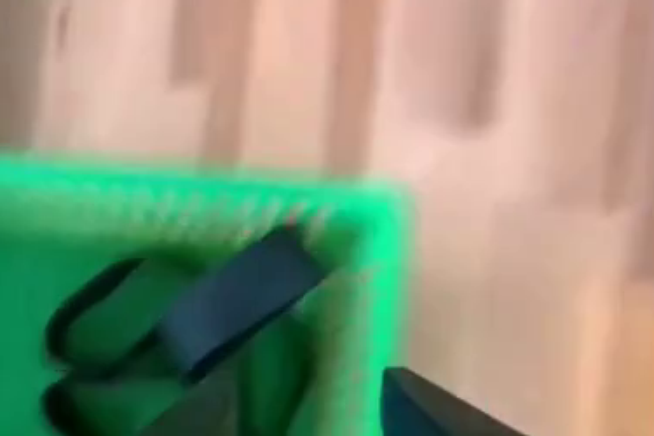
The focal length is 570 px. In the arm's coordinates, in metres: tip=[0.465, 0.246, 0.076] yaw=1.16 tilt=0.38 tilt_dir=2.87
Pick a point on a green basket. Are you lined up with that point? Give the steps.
Green basket: at (79, 318)
Spot straight below the gripper: (310, 362)
Gap right in the image ≈ -0.075 m
Gap up in the image ≈ 0.014 m
Image right, in the arm's axes = (cos(yaw), sin(yaw)) = (cos(1.16), sin(1.16)) = (0.399, 0.917)
Image up, in the arm's axes = (-sin(yaw), cos(yaw)) = (-0.917, 0.399)
Move = gap right · image right + gap up · image up = -0.075 · (0.399, 0.917) + 0.014 · (-0.917, 0.399) = (-0.043, -0.063) m
Goal = tip + move = (0.465, 0.246) + (-0.043, -0.063) = (0.422, 0.183) m
Length of the move = √((-0.043)² + (-0.063)²) = 0.076 m
Lined up (within 0.02 m)? 0.076 ≥ 0.02, so no
